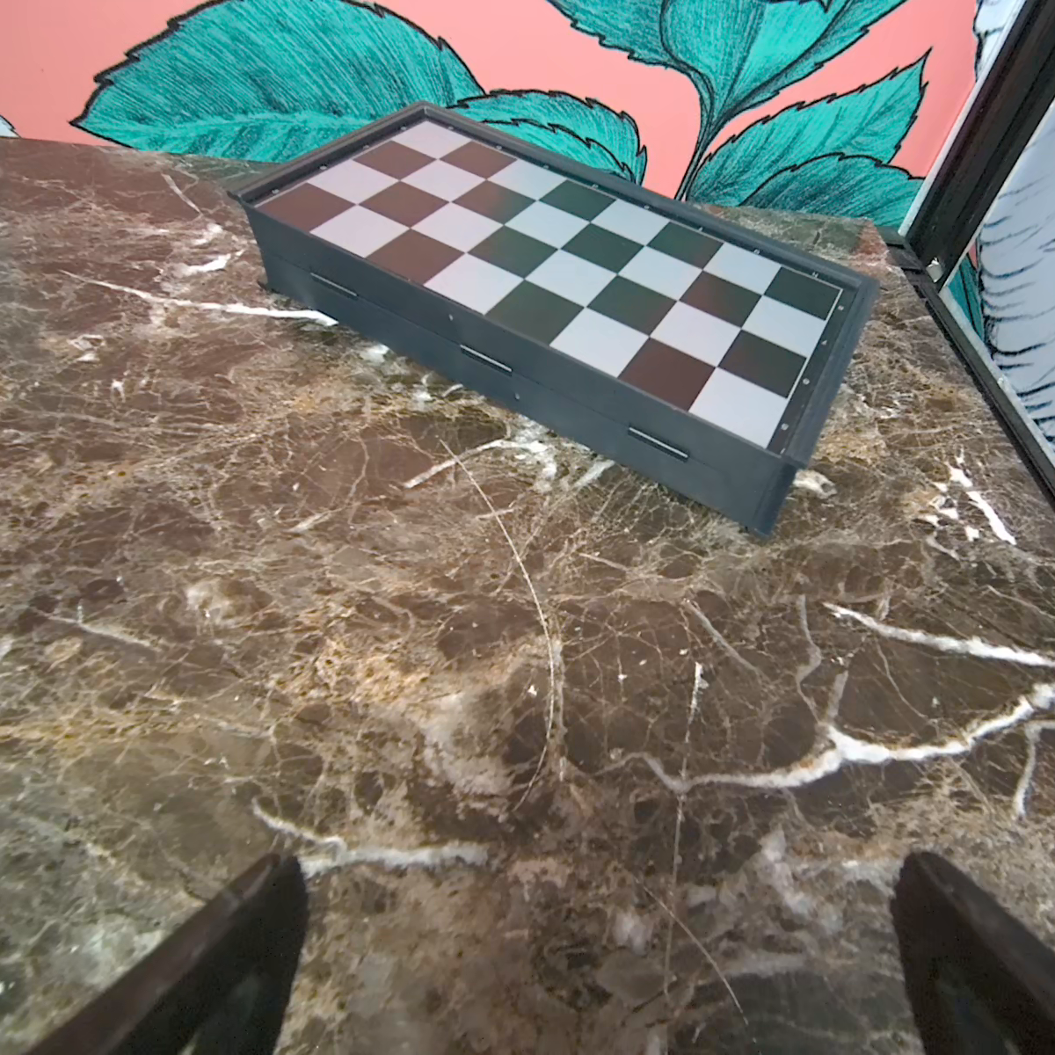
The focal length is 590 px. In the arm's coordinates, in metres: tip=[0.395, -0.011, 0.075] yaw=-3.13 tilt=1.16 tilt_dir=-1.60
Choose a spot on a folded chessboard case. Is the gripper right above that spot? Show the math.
Folded chessboard case: at (553, 273)
Going straight down, the gripper lands at: (567, 943)
Offset right in the picture: about -0.019 m
Offset up in the picture: about 0.209 m
Picture right, in the arm's axes = (cos(yaw), sin(yaw)) = (cos(-3.13), sin(-3.13)) = (-1.000, -0.012)
Picture up, in the arm's axes = (-sin(yaw), cos(yaw)) = (0.012, -1.000)
Move = offset right * picture right + offset up * picture up = -0.019 * (-1.000, -0.012) + 0.209 * (0.012, -1.000) = (0.022, -0.209) m
New position = tip + move = (0.395, -0.011) + (0.022, -0.209) = (0.417, -0.220) m
Length of the move = sqrt(0.022^2 + (-0.209)^2) = 0.210 m
Lined up (within 0.02 m)? 0.210 >= 0.02, so no
